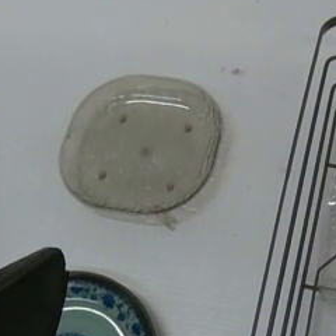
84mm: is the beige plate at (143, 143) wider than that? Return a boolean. true
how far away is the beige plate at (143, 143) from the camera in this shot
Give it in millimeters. 514
